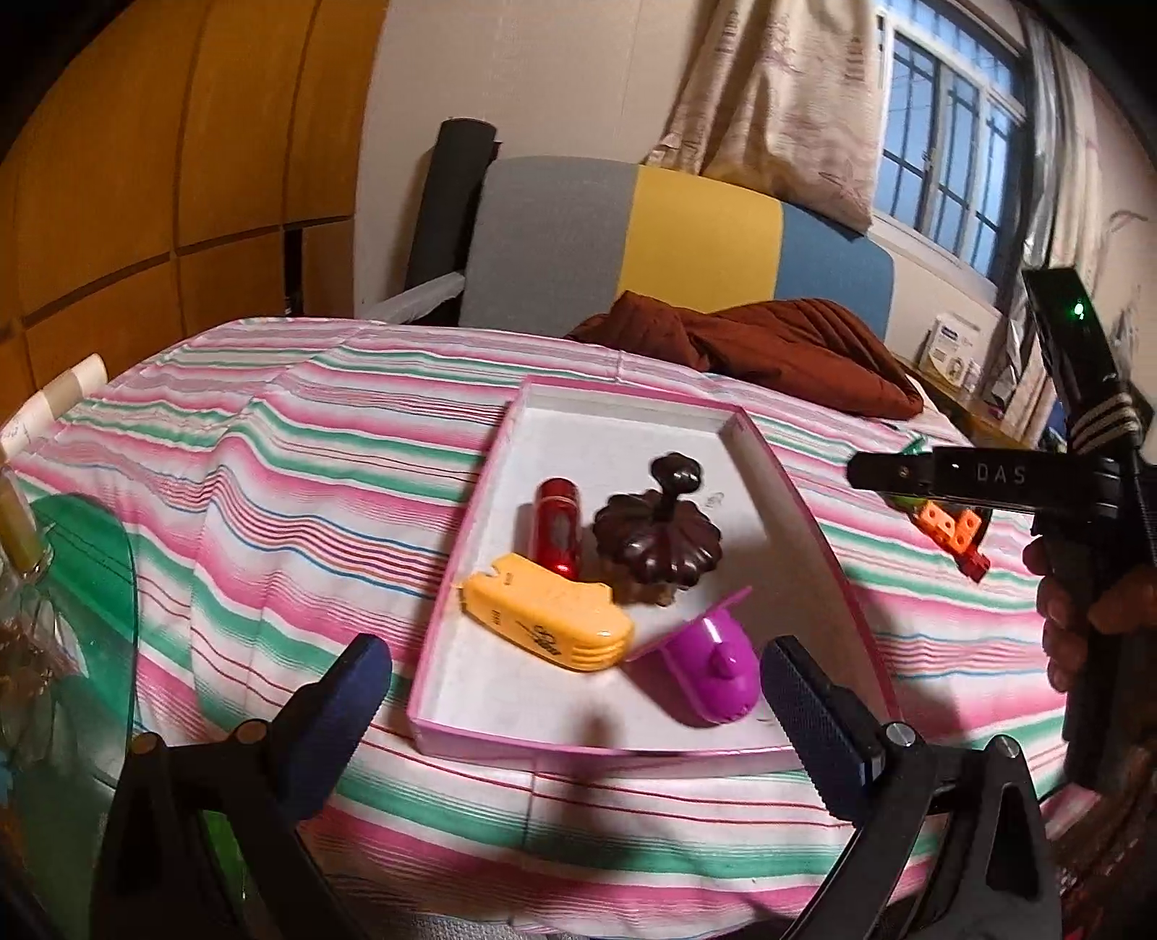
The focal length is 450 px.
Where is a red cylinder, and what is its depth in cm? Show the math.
Location: (558, 521)
Edges: (533, 527), (579, 529)
Apparent span = sqrt((579 - 533)**2 + (529 - 527)**2) = 46 px
True span ~ 2.2 cm
Distance = focal length * true span / apparent span = 450 * 2.2 / 46 = 21.5 cm
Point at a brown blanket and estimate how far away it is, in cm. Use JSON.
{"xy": [782, 347], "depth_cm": 53.7}
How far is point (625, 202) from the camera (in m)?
0.871
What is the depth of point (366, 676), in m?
0.091
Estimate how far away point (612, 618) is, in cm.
16.8
